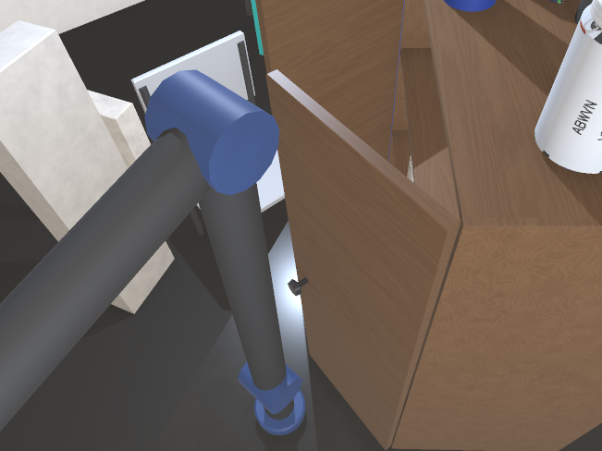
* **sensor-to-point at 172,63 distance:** 164.1 cm
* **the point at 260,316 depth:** 63.5 cm
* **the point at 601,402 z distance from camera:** 67.7 cm
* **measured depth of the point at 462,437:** 86.4 cm
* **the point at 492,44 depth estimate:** 49.7 cm
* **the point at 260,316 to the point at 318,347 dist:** 36.3 cm
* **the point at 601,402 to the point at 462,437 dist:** 26.5 cm
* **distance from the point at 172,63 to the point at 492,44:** 134.7 cm
